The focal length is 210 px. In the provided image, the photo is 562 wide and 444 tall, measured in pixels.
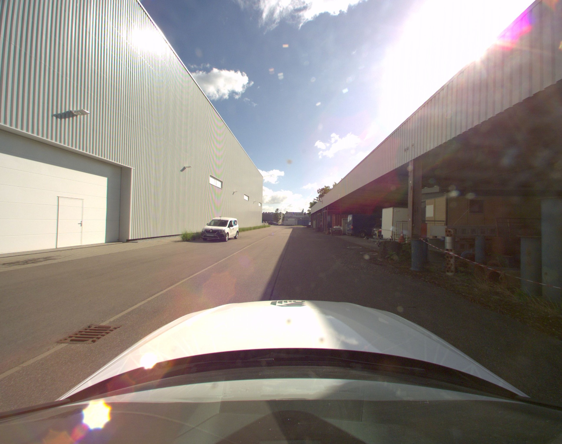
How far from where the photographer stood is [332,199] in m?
25.1

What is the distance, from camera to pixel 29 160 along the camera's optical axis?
8275 mm

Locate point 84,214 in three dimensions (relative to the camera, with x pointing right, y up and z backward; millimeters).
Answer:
(-9991, 299, -10455)

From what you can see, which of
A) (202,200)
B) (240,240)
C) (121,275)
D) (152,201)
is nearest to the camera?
(121,275)

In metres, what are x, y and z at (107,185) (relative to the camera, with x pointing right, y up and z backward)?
(-9.87, 1.92, -11.69)

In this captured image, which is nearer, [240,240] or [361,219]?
[240,240]

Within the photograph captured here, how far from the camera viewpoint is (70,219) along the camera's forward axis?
9812mm

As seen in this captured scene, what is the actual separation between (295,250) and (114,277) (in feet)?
25.4

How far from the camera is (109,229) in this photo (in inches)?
469

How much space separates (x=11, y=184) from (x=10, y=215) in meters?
1.15

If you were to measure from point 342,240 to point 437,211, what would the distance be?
803 centimetres

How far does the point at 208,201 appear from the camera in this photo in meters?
23.6

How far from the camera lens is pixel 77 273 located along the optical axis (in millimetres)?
5786

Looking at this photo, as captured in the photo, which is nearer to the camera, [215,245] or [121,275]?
[121,275]

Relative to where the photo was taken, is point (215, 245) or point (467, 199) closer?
point (467, 199)

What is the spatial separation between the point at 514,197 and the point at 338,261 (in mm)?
7985

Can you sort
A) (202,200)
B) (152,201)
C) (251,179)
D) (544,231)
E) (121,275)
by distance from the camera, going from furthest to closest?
(251,179) > (202,200) > (152,201) > (121,275) > (544,231)

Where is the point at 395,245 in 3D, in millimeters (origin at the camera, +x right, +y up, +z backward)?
(4111, -918, -7842)

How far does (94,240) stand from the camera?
1105 centimetres

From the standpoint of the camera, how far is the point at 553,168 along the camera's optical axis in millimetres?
11808

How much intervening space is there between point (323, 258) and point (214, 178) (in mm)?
20936

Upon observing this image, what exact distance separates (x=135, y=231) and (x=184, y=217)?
568cm

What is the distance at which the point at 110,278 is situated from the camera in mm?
5587
